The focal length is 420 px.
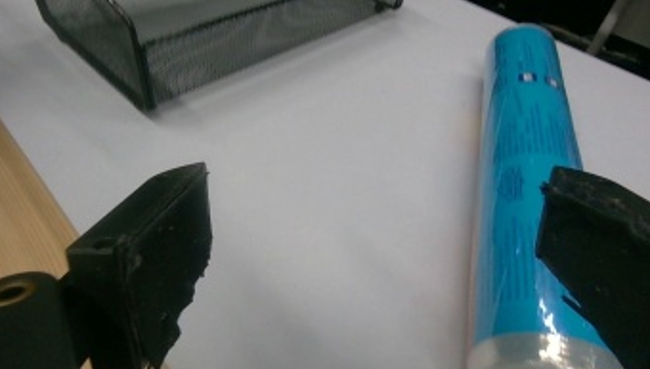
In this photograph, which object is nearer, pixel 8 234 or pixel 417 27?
pixel 8 234

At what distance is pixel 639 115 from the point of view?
14.85 inches

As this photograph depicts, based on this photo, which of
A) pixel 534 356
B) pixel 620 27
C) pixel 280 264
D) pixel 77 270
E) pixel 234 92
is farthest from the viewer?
pixel 620 27

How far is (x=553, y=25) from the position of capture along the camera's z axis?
72.26 inches

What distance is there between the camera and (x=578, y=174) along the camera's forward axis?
0.275 ft

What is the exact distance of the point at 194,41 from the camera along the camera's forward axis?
0.285 m

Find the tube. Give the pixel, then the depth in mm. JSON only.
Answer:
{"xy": [526, 159], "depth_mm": 229}

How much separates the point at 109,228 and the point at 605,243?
8.5 centimetres

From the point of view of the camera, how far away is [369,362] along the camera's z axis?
0.656 feet

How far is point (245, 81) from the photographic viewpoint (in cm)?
34.9

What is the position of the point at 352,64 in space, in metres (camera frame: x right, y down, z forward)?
(0.026, -0.114, 0.387)

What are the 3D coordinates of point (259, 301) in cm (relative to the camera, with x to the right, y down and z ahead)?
(-3.4, 6.0, 21.6)

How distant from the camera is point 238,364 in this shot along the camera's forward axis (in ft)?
0.636

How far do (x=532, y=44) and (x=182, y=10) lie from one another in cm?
33.7

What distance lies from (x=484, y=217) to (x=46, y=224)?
249 mm

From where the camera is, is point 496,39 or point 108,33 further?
point 496,39

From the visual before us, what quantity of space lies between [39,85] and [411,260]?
0.304 metres

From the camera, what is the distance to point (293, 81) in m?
0.356
